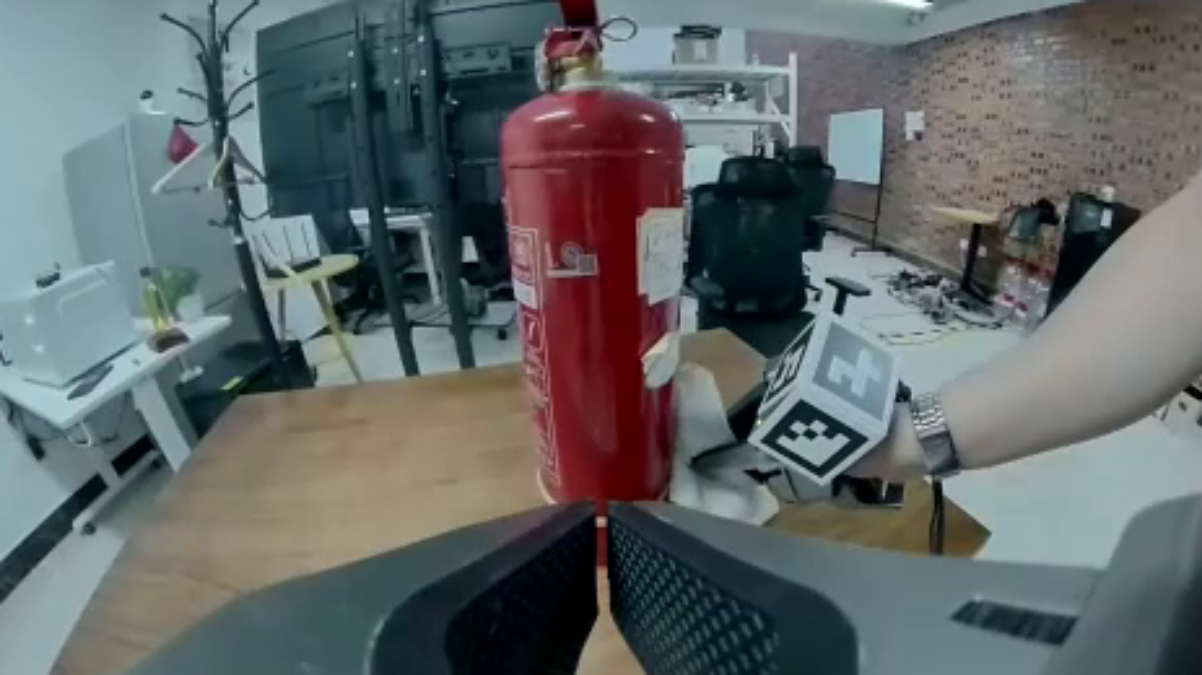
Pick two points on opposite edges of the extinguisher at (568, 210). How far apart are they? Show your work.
True size ≈ 11.8 cm
Edge pixels: (502, 210), (684, 210)
Size in pixels = 684 - 502 = 182 px
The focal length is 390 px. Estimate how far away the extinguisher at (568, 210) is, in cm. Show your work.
Distance from the camera = focal length * true size / size in pixels = 390 * 11.8 / 182 = 25.3 cm
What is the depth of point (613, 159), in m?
0.213
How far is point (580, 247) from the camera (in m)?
0.229
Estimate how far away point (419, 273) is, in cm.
305.8
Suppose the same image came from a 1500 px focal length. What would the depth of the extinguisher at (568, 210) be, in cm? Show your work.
Distance from the camera = focal length * true size / size in pixels = 1500 * 11.8 / 182 = 97.3 cm
